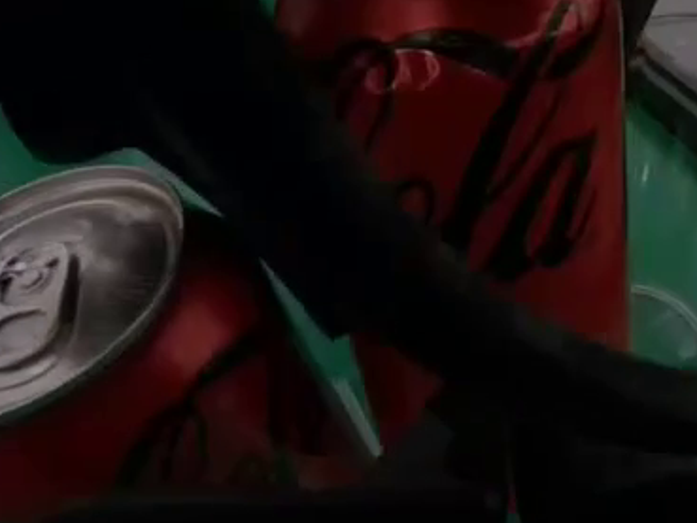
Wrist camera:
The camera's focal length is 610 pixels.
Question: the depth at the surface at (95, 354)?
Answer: ~9.8 centimeters.

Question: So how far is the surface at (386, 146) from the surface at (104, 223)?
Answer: ~5.5 centimeters.

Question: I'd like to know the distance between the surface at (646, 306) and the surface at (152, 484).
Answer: ~19.2 centimeters.

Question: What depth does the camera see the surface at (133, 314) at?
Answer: ~10.0 centimeters.

